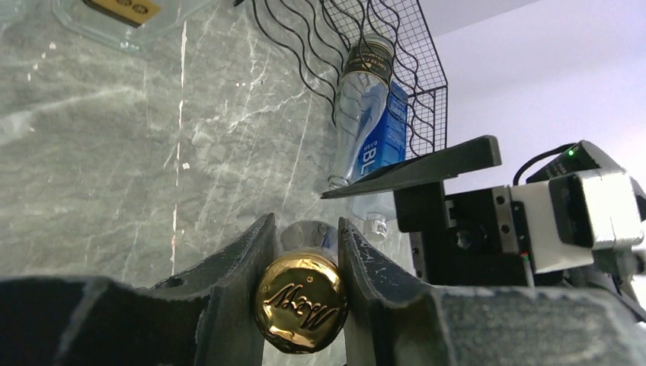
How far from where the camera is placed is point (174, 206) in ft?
0.963

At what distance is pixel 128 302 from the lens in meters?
0.041

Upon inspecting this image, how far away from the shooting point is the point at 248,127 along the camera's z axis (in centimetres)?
38.3

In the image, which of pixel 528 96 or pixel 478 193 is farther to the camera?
pixel 528 96

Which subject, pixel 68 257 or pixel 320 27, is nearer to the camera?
pixel 68 257

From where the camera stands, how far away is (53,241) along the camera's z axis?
0.713 feet

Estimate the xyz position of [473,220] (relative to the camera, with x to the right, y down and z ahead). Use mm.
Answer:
(113, 27, 246)

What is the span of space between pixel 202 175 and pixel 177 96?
0.256 ft

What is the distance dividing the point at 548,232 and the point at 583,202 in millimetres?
34

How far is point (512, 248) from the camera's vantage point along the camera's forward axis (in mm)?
221

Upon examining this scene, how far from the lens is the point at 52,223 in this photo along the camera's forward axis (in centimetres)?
21.8

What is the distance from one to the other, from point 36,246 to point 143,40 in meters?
0.181

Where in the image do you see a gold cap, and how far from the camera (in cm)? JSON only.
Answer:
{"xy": [299, 301], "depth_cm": 10.1}

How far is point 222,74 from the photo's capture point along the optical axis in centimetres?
35.9

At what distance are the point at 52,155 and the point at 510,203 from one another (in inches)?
12.41

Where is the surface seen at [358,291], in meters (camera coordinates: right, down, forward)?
(0.009, 0.026, 0.079)

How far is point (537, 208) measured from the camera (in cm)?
21.3

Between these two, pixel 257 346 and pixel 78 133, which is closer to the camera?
pixel 257 346
